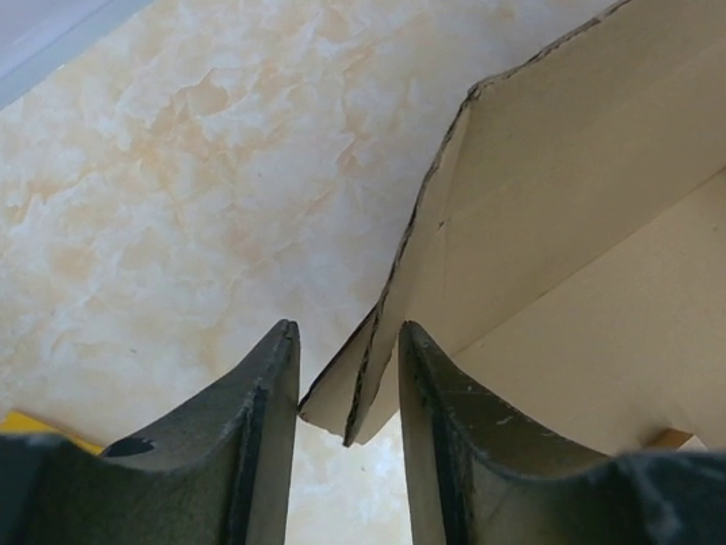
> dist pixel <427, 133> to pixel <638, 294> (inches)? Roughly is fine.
roughly 7 inches
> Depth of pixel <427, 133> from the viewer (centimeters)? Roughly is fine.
roughly 38 centimeters
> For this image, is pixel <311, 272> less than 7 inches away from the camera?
nope
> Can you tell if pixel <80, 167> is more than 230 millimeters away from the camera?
yep
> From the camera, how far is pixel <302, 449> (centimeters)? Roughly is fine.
roughly 36 centimeters
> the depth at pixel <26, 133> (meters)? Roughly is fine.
roughly 0.38 meters
